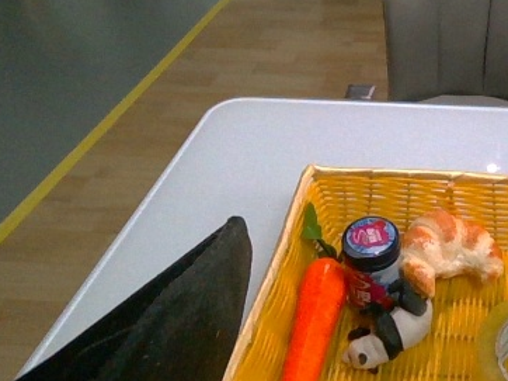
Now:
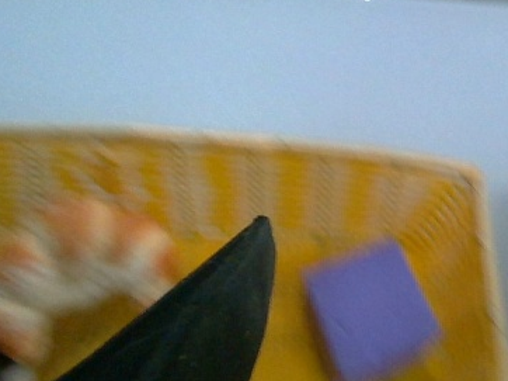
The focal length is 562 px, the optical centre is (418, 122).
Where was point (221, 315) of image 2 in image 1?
on the gripper
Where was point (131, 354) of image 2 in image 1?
on the gripper
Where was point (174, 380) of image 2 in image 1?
on the gripper
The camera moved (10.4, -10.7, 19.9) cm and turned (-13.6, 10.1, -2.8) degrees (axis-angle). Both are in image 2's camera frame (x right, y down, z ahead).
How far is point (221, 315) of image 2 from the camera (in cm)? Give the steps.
Match in image 1: it moves with the camera, so can't triangulate
Depth by eye: about 7.9 cm
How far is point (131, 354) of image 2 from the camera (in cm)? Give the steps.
Match in image 1: it moves with the camera, so can't triangulate
Depth by eye: about 6.7 cm
